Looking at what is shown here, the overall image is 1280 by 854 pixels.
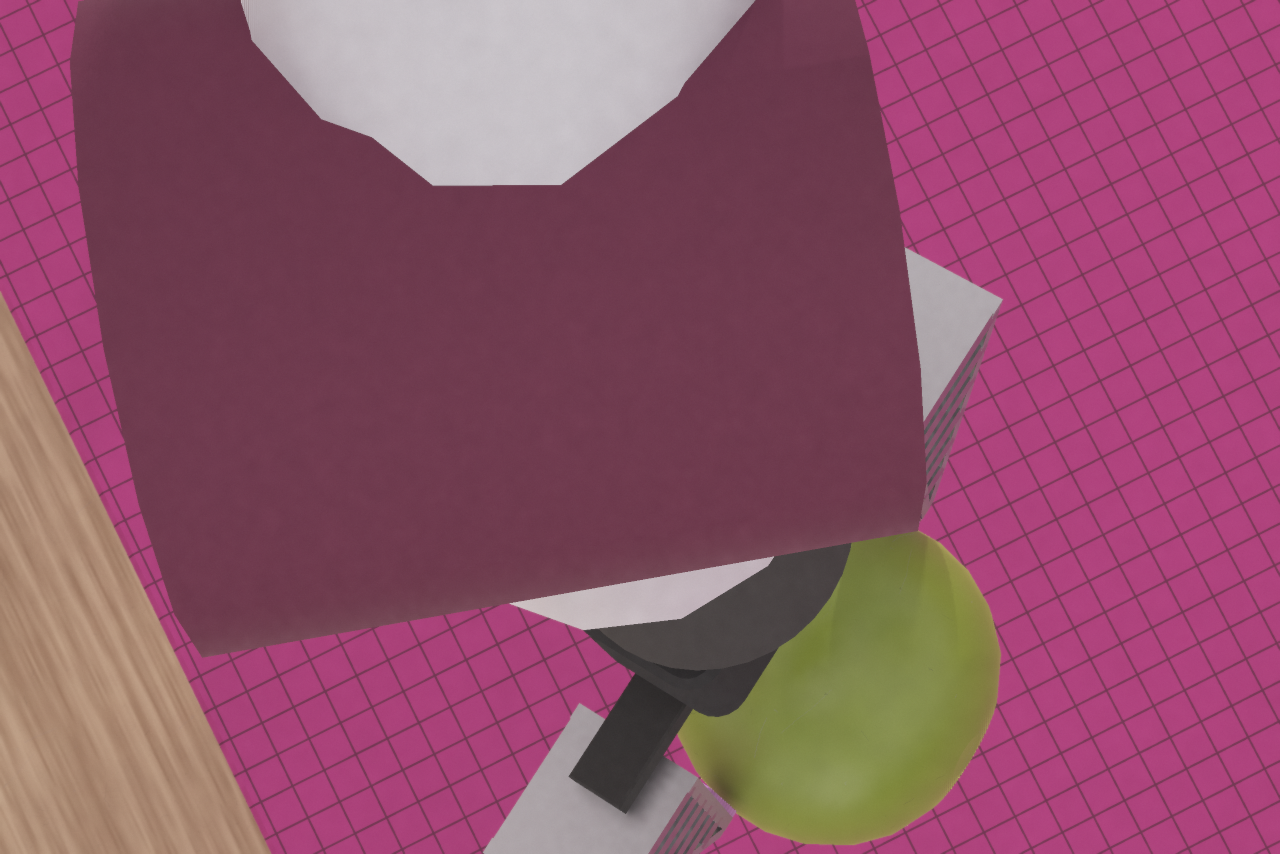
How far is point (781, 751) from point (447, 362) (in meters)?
0.262

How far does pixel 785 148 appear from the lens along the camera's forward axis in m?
0.377

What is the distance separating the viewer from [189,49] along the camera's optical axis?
0.388m

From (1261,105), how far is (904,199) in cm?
11.8

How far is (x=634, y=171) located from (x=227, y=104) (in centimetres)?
5.5

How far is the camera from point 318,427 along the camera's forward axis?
37.9 centimetres

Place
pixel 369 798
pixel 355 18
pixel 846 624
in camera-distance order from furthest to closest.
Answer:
pixel 369 798
pixel 846 624
pixel 355 18

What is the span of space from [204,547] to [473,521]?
0.036m

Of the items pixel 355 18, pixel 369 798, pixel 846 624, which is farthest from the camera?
pixel 369 798

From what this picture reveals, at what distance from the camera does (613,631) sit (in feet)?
1.724

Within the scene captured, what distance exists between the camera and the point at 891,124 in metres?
0.922

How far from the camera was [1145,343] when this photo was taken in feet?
2.998

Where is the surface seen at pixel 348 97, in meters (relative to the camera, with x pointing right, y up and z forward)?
(-0.038, 0.043, 0.376)

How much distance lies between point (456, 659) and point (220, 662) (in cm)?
7.3

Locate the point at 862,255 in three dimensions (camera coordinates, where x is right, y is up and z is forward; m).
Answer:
(0.029, 0.022, 0.378)

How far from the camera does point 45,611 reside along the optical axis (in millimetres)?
1837

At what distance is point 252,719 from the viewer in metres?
0.898

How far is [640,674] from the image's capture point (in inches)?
22.35

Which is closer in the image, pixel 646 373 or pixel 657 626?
pixel 646 373

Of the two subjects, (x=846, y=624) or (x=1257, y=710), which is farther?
(x=1257, y=710)

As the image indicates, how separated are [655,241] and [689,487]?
37 mm

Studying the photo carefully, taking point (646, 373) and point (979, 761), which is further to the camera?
point (979, 761)

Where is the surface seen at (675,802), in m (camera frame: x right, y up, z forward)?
(0.007, -0.074, 0.571)
